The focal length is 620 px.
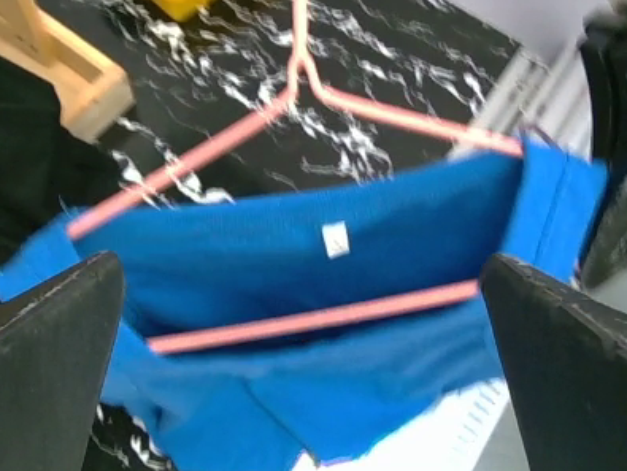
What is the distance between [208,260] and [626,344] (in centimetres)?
24.1

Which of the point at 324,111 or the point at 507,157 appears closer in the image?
the point at 507,157

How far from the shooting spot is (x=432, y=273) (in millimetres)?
332

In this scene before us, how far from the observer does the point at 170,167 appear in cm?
64.2

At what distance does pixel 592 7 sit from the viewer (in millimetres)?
684

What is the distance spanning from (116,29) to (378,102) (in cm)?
31.6

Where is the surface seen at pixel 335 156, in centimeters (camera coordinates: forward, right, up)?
(66.8, 2.4, 8.7)

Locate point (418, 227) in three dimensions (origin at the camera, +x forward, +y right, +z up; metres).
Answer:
(0.306, 0.052, 0.004)

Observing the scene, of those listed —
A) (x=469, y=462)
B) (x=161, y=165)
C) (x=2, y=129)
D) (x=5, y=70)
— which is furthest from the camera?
(x=161, y=165)

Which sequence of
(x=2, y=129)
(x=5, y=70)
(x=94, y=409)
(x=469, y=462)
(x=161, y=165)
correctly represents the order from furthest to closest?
1. (x=161, y=165)
2. (x=469, y=462)
3. (x=5, y=70)
4. (x=2, y=129)
5. (x=94, y=409)

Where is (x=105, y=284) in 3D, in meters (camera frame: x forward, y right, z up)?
(0.137, -0.046, -0.011)

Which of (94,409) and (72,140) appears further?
(72,140)

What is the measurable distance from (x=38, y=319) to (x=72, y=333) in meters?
0.01

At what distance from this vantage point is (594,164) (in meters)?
0.29

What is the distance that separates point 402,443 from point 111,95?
442 mm

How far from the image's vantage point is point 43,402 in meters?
0.11

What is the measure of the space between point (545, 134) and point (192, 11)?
440 mm

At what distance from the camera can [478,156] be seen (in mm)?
284

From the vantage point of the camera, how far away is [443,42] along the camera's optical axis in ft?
2.44

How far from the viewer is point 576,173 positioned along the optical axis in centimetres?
28.5

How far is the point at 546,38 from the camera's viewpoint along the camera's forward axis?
2.463ft

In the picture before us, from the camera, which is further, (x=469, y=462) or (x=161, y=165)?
(x=161, y=165)
